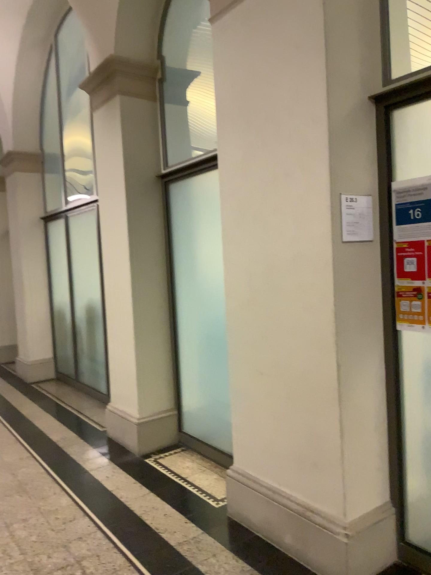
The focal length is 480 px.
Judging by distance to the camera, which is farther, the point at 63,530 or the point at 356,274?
the point at 63,530

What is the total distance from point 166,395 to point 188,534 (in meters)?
1.42

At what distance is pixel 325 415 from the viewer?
2.19 meters

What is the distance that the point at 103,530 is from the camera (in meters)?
2.67

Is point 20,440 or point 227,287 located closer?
point 227,287

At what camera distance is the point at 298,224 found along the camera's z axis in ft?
7.37

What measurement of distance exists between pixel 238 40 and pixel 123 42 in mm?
1627

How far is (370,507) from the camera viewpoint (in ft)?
7.19

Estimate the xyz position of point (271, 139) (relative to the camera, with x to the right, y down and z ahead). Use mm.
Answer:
(280, -696, 2346)

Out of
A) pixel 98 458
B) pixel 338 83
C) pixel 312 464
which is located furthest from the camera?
pixel 98 458

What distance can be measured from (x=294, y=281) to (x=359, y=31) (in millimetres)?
1177

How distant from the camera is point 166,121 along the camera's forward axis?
3.88 metres

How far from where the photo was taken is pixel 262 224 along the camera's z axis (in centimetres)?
244

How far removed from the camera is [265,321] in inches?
98.0

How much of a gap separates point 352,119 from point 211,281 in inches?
65.6

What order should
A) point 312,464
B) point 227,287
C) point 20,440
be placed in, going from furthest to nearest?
point 20,440 > point 227,287 > point 312,464

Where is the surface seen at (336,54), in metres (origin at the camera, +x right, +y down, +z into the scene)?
(0.53, -0.99, 2.08)

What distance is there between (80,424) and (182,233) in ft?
6.65

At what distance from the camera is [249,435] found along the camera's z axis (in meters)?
2.66

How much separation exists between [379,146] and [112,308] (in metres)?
2.61

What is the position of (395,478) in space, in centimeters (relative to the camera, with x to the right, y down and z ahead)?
(86, 94, 227)

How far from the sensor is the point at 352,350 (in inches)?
84.7

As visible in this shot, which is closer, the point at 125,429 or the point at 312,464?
the point at 312,464
